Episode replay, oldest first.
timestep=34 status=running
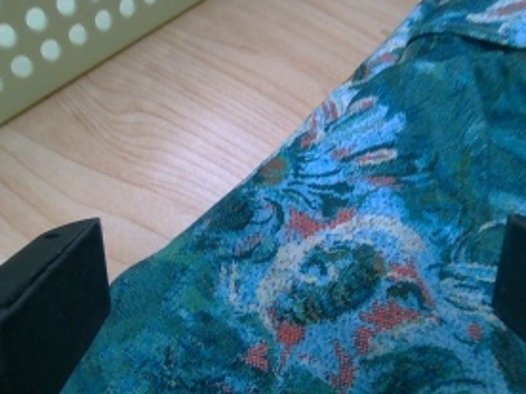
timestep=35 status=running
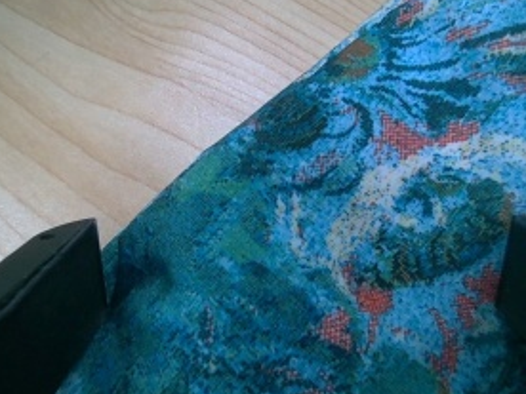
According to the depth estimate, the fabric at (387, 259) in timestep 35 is eight centimetres from the camera.
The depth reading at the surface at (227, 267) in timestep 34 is thirteen centimetres.
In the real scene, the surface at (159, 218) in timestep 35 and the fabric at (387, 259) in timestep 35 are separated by five centimetres, point to point.
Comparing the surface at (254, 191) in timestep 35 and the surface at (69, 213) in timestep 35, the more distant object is the surface at (69, 213) in timestep 35.
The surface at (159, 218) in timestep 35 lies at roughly eight centimetres from the camera.
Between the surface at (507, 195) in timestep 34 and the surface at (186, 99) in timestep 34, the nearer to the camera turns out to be the surface at (507, 195) in timestep 34.
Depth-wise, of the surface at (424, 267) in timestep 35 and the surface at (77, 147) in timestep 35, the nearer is the surface at (424, 267) in timestep 35.
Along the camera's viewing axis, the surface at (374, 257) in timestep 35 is eight centimetres out.
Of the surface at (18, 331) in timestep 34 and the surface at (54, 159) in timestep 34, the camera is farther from the surface at (54, 159) in timestep 34.
